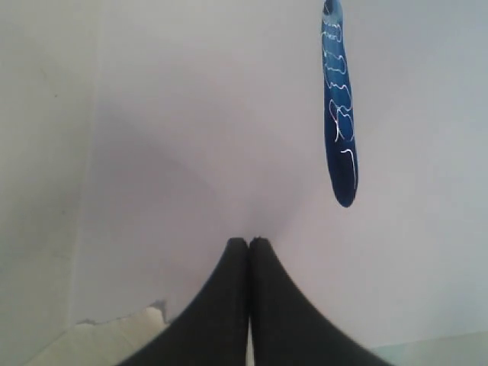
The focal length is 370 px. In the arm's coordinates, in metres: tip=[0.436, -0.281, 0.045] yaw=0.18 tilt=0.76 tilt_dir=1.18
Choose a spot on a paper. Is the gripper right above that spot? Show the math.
Paper: pixel (191, 137)
Where the gripper would land: (223, 266)
Gap right in the image ≈ -0.015 m
Gap up in the image ≈ 0.047 m
Image right, in the arm's axes = (cos(yaw), sin(yaw)) = (cos(0.18), sin(0.18)) = (0.984, 0.179)
Image up, in the arm's axes = (-sin(yaw), cos(yaw)) = (-0.179, 0.984)
Move = gap right × image right + gap up × image up = -0.015 × (0.984, 0.179) + 0.047 × (-0.179, 0.984) = (-0.023, 0.044) m
New position = tip + move = (0.436, -0.281) + (-0.023, 0.044) = (0.413, -0.237) m
Length of the move = √((-0.023)² + 0.044²) = 0.050 m
Lined up (within 0.02 m)? 0.050 ≥ 0.02, so no
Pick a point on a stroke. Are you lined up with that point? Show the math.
Stroke: pixel (339, 114)
Where the gripper would land: (223, 266)
Gap right in the image ≈ 0.057 m
Gap up in the image ≈ 0.070 m
Image right, in the arm's axes = (cos(yaw), sin(yaw)) = (cos(0.18), sin(0.18)) = (0.984, 0.179)
Image up, in the arm's axes = (-sin(yaw), cos(yaw)) = (-0.179, 0.984)
Move = gap right × image right + gap up × image up = 0.057 × (0.984, 0.179) + 0.070 × (-0.179, 0.984) = (0.044, 0.079) m
New position = tip + move = (0.436, -0.281) + (0.044, 0.079) = (0.480, -0.202) m
Length of the move = √(0.044² + 0.079²) = 0.090 m
Lined up (within 0.02 m)? 0.090 ≥ 0.02, so no
